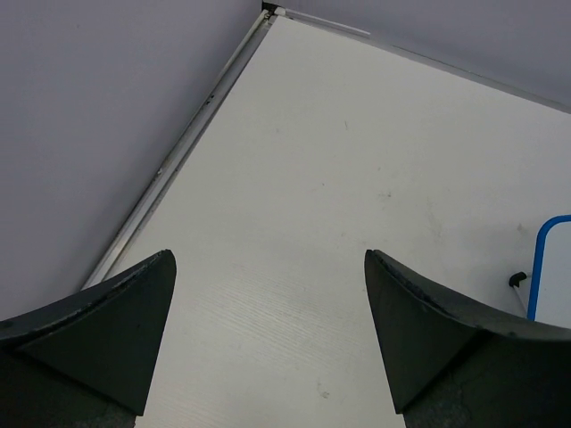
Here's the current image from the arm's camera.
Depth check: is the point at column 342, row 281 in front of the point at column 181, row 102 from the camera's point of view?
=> yes
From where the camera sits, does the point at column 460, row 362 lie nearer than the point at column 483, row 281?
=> yes
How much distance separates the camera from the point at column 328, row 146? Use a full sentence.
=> The depth of the point at column 328, row 146 is 0.524 m.
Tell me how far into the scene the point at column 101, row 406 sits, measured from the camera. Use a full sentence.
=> The depth of the point at column 101, row 406 is 0.089 m.
